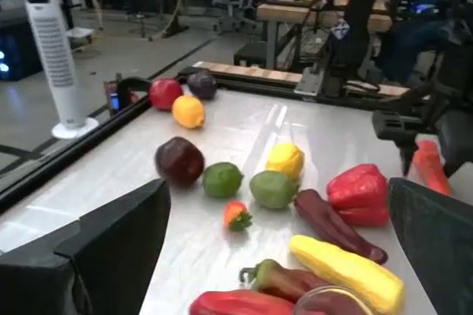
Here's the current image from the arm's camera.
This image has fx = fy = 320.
Q1. Wedging a spacer between the yellow pepper located at column 346, row 267 and the orange carrot, should it be placed just left or right of the yellow pepper located at column 346, row 267 in the image?
A1. Right

Q2. From the viewpoint of someone looking out from the camera, is the orange carrot on their right or left?
A2. Right

Q3. If a robot cleared objects in order of distance from the camera, nearest first, would the orange carrot be cleared before the yellow pepper located at column 346, row 267?
A3. No

Q4. Between saying the red pepper located at column 358, row 193 is on the photo's right and saying it is on the photo's left, which is the mistake, the first or the second?
A4. The second

